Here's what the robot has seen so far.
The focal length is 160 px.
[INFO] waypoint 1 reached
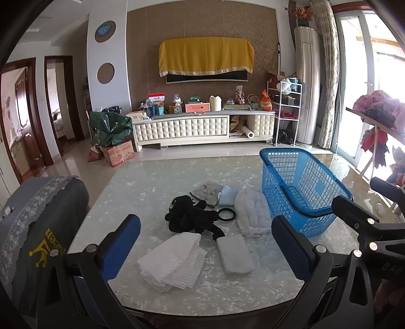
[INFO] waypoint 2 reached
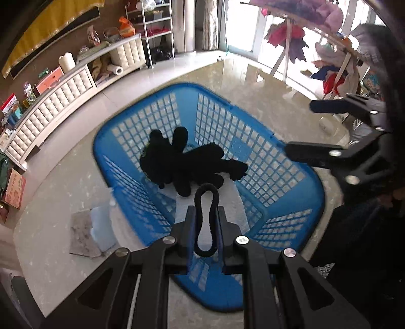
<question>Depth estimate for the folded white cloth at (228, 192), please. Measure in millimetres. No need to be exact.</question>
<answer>215</answer>
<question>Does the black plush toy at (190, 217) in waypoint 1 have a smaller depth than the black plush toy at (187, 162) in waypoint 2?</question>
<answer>no</answer>
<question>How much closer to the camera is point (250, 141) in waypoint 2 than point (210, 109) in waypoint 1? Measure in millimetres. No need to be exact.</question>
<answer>1372</answer>
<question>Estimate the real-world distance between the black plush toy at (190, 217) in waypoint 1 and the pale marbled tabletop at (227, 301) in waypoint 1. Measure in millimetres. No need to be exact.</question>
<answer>201</answer>
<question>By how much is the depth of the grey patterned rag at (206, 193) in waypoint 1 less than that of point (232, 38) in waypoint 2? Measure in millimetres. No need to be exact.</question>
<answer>931</answer>
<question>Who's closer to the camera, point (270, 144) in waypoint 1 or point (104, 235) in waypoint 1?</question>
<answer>point (104, 235) in waypoint 1</answer>
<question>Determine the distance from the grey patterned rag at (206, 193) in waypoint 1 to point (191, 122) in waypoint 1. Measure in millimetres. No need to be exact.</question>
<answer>1312</answer>
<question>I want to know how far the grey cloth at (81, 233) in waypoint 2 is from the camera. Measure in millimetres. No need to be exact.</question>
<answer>216</answer>
